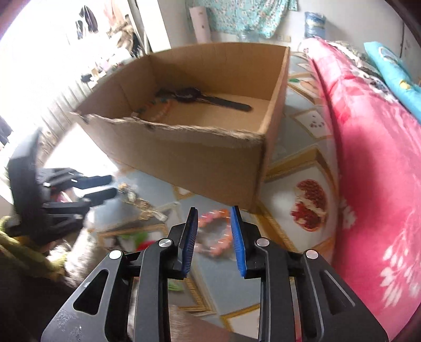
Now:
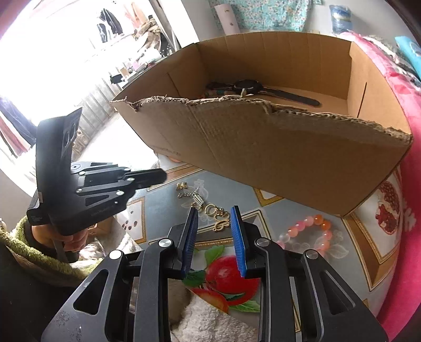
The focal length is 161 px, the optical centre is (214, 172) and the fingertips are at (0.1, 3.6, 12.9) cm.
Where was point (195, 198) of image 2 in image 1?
[129, 194]
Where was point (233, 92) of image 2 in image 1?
[175, 100]
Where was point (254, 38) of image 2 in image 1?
[195, 51]
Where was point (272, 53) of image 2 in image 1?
[210, 63]
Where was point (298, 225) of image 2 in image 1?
[204, 217]
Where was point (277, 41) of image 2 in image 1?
[215, 52]
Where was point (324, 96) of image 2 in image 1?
[257, 100]
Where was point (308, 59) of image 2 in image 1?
[243, 67]
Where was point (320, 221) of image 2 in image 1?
[226, 214]
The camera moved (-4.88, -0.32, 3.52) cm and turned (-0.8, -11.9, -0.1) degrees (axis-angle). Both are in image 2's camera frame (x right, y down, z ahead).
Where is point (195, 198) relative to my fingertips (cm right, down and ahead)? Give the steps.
In image 1: (129, 194)
Lens distortion: too large to triangulate
Depth by eye ≈ 17.6 cm
Right of the camera = (x − centre x) × depth ÷ focal length = (195 − 214) × 17.6 ÷ 161 = -2.1 cm
Down from the camera = (y − centre y) × depth ÷ focal length = (198 − 172) × 17.6 ÷ 161 = 2.8 cm
From the fingertips = (right, down, depth) − fingertips = (-2.1, 2.8, 17.6) − (0.1, 3.6, 12.9) = (-2.2, -0.8, 4.7) cm
Is that point where the fingertips would close? no
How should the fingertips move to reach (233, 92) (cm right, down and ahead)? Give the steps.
In image 1: (175, 100)
Lens distortion: too large to triangulate
Depth by eye ≈ 25.2 cm
Right of the camera ≈ 3.3 cm
Down from the camera ≈ -13.7 cm
From the fingertips = (right, down, depth) − fingertips = (3.3, -13.7, 25.2) − (0.1, 3.6, 12.9) = (3.2, -17.3, 12.3) cm
Is that point where the fingertips would close? no
